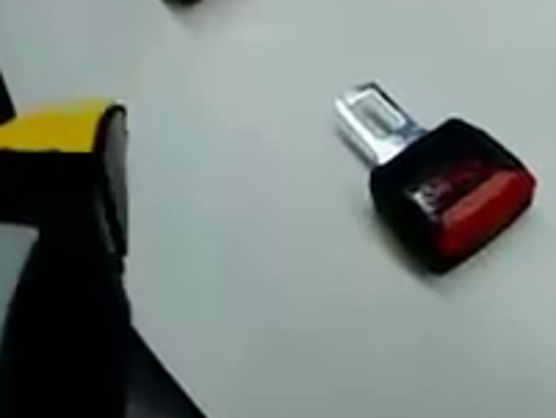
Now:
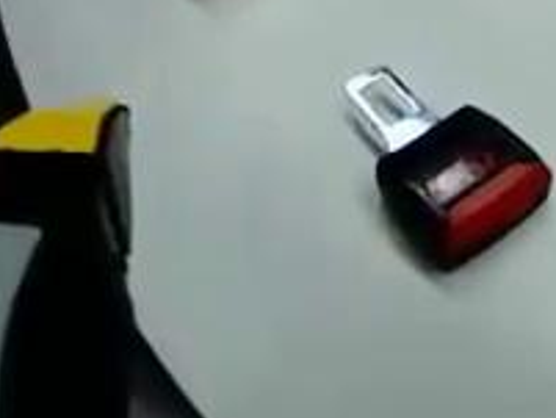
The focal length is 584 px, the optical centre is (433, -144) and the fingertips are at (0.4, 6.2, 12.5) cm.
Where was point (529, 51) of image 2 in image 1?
[509, 66]
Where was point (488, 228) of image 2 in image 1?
[477, 233]
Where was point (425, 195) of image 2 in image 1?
[420, 201]
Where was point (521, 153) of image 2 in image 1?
[506, 162]
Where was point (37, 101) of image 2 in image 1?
[25, 108]
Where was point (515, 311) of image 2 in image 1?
[504, 314]
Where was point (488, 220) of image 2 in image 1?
[477, 225]
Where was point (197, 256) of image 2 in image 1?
[195, 265]
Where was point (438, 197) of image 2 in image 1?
[431, 204]
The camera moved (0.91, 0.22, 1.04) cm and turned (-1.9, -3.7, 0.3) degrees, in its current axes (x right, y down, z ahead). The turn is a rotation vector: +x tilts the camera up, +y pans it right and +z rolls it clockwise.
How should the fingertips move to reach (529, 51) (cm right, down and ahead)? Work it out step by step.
In image 1: (509, 66)
Lens distortion: too large to triangulate
Estimated depth ≈ 25.1 cm
Right of the camera ≈ 4.3 cm
Down from the camera ≈ 8.8 cm
Offset = (right, down, depth) − fingertips = (4.3, 8.8, 25.1) − (0.4, 6.2, 12.5) = (3.9, 2.6, 12.6) cm
Between the fingers? no
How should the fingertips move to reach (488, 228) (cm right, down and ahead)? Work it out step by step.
In image 1: (477, 233)
Lens distortion: noticeable, but triangulation still works here
Without the rotation = (477, 233) rotated by (1.9, 3.7, -0.3) degrees = (516, 208)
Parallax in x = 516 − 488 = 28 px
Pixels from centre = 516 − 433 = 83 px
Depth = (focal length × move right − pixels from centre × move ahead) ÷ parallax = (584 × 0.91 − 83 × 1.04) ÷ 28 = (531.44 − 86.32) ÷ 28 = 445.12 ÷ 28 = 15.9 cm
Right of the camera ≈ 1.7 cm
Down from the camera ≈ 11.9 cm
Offset = (right, down, depth) − fingertips = (1.7, 11.9, 15.9) − (0.4, 6.2, 12.5) = (1.3, 5.7, 3.4) cm
Between the fingers? no
